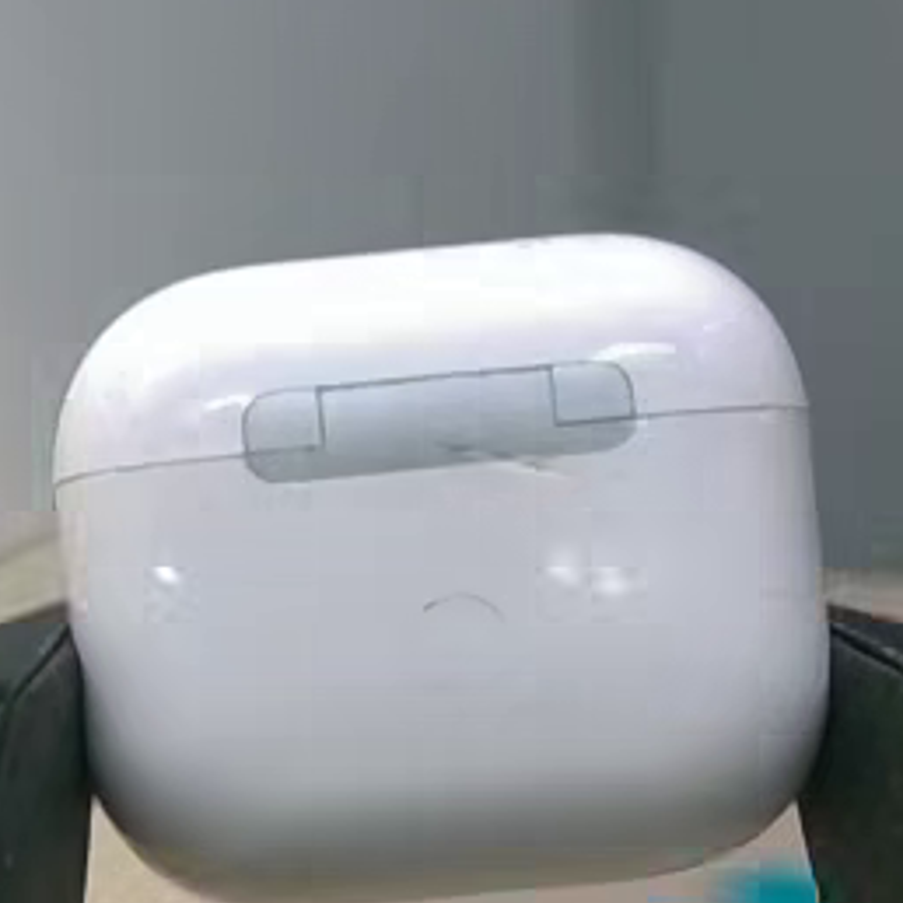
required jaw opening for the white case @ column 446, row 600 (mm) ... 49
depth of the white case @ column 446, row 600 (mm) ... 87
